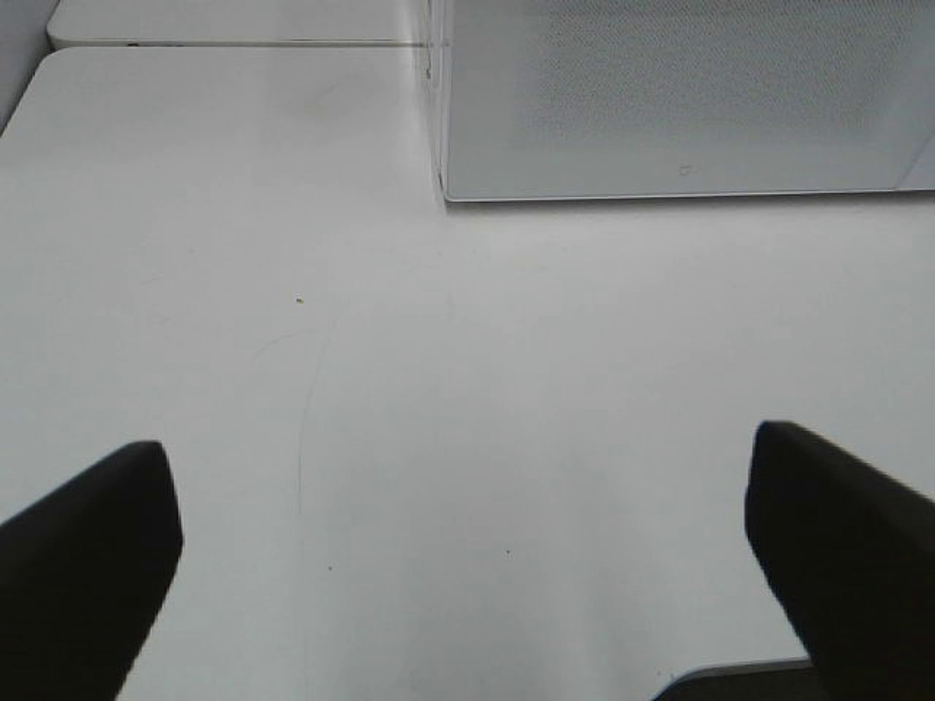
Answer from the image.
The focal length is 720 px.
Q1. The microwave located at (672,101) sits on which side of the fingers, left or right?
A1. right

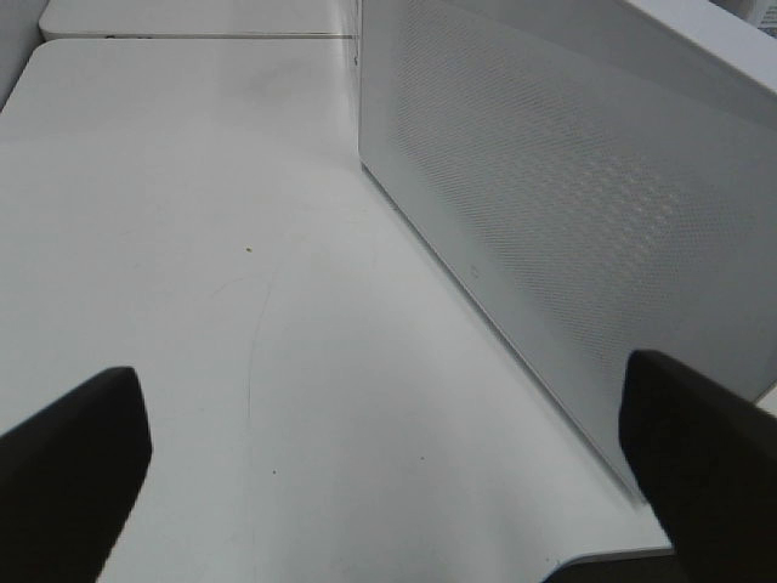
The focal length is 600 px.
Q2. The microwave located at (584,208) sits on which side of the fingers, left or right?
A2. right

